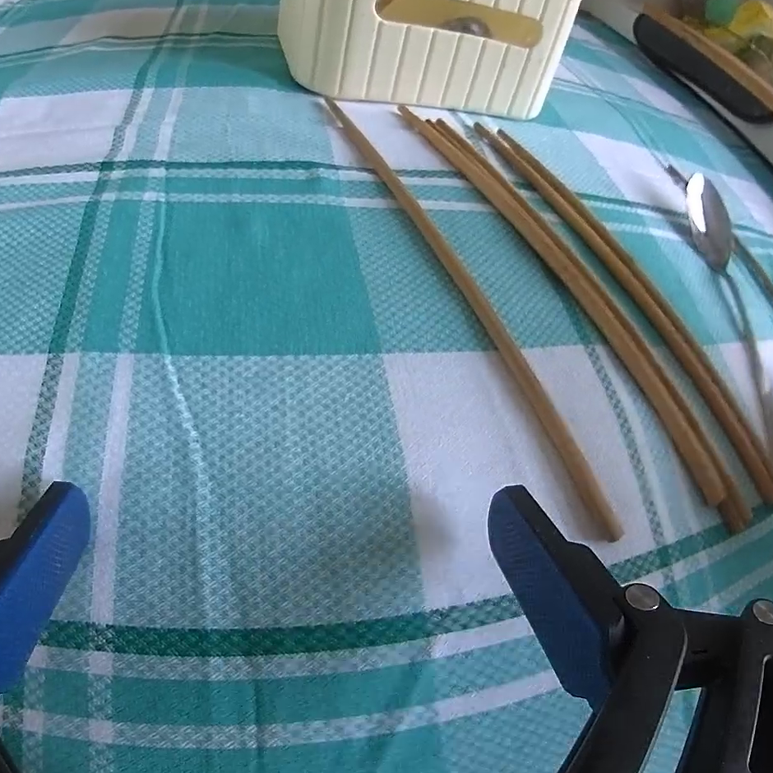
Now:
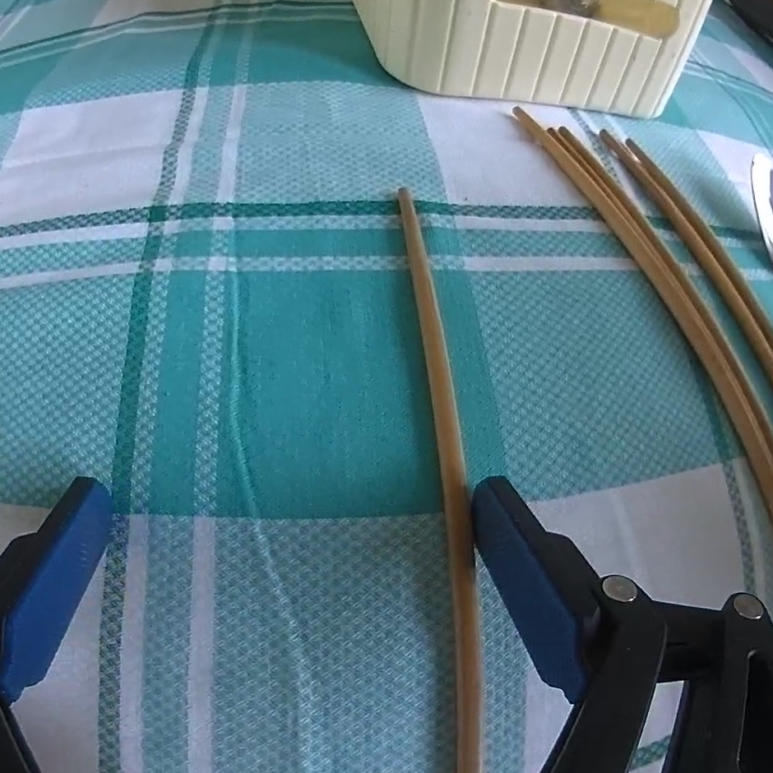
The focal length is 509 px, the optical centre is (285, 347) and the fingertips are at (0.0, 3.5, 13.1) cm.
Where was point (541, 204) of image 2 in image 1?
[414, 168]
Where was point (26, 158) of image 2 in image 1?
[3, 132]
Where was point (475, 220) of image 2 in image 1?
[356, 175]
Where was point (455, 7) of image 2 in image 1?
[350, 25]
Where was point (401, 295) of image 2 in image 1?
[291, 217]
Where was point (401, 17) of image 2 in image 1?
[309, 35]
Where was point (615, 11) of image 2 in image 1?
[485, 26]
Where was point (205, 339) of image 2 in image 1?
[137, 241]
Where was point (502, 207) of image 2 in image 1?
[379, 168]
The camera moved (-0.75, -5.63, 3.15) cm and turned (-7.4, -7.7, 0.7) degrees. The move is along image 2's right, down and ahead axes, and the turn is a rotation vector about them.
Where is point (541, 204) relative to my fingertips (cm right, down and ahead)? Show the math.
In image 1: (414, 168)
Lens distortion: large, but it has little effect on this depth
With the camera's turn undone = (414, 168) rotated by (7.4, 7.7, -0.7) degrees = (497, 77)
Disparity in y = 77 - 204 = -127 px
Pixels from centre = 77 - 347 = -270 px
Depth = (focal length × move down - pixels from centre × move ahead) / disparity = (509 × (-5.63) - (-270) × 3.15) / (-127) = (-2865.67 - (-850.5)) / (-127) = -2015.17 / (-127) = 15.9 cm
Right of the camera ≈ 9.1 cm
Down from the camera ≈ -5.1 cm
From the fingertips = (right, down, depth) - fingertips = (9.1, -5.1, 15.9) - (0.0, 3.5, 13.1) = (9.1, -8.6, 2.8) cm
Would closing now pinch that exact spot? no
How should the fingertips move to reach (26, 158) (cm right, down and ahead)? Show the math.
In image 1: (3, 132)
Lens distortion: too large to triangulate
Estimated depth ≈ 18.3 cm
Right of the camera ≈ -10.9 cm
Down from the camera ≈ -8.0 cm
From the fingertips = (right, down, depth) - fingertips = (-10.9, -8.0, 18.3) - (0.0, 3.5, 13.1) = (-10.9, -11.5, 5.2) cm
Would closing now pinch that exact spot? no
